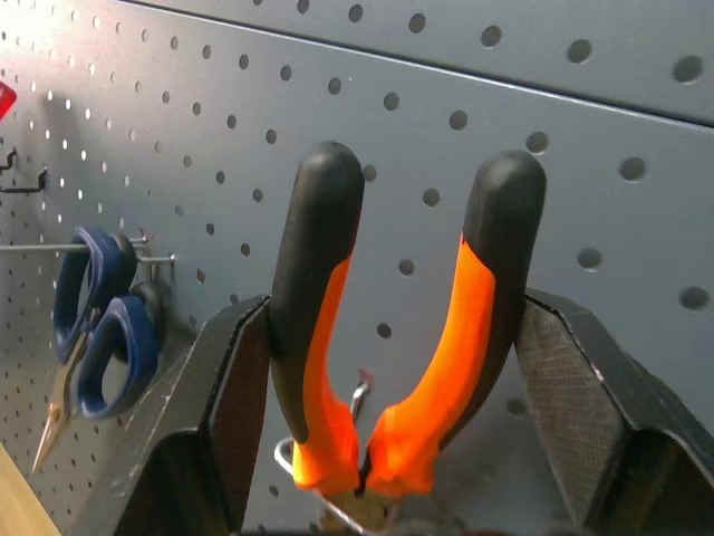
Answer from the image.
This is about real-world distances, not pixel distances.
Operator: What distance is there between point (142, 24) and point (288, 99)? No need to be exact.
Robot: roughly 0.11 m
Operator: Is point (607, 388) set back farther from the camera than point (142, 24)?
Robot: nope
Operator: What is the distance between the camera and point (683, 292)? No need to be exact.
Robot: roughly 0.11 m
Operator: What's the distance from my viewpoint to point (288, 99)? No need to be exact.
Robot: roughly 0.17 m
